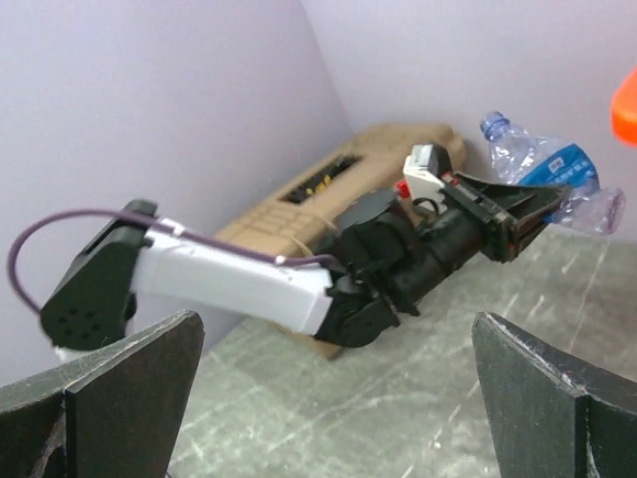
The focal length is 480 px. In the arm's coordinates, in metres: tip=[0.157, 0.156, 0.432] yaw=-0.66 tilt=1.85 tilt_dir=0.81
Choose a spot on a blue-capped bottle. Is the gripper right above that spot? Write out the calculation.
Blue-capped bottle: at (536, 159)
Spot straight below the gripper: below the image
Error right in the image: about 0.153 m
Error up in the image: about 0.376 m
Image right, in the arm's axes = (cos(yaw), sin(yaw)) = (cos(-0.66), sin(-0.66)) = (0.790, -0.613)
Image up, in the arm's axes = (-sin(yaw), cos(yaw)) = (0.613, 0.790)
Move = error right * image right + error up * image up = 0.153 * (0.790, -0.613) + 0.376 * (0.613, 0.790) = (0.351, 0.203) m
Target = tip + move = (0.157, 0.156) + (0.351, 0.203) = (0.508, 0.359) m
Distance to move = sqrt(0.351^2 + 0.203^2) = 0.405 m
Lined up (within 0.02 m)? 0.405 >= 0.02, so no
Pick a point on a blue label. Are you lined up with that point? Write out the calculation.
Blue label: at (568, 169)
Spot straight below the gripper: below the image
Error right in the image: about 0.177 m
Error up in the image: about 0.353 m
Image right, in the arm's axes = (cos(yaw), sin(yaw)) = (cos(-0.66), sin(-0.66)) = (0.790, -0.613)
Image up, in the arm's axes = (-sin(yaw), cos(yaw)) = (0.613, 0.790)
Move = error right * image right + error up * image up = 0.177 * (0.790, -0.613) + 0.353 * (0.613, 0.790) = (0.356, 0.170) m
Target = tip + move = (0.157, 0.156) + (0.356, 0.170) = (0.513, 0.326) m
Distance to move = sqrt(0.356^2 + 0.170^2) = 0.395 m
Lined up (within 0.02 m)? 0.395 >= 0.02, so no
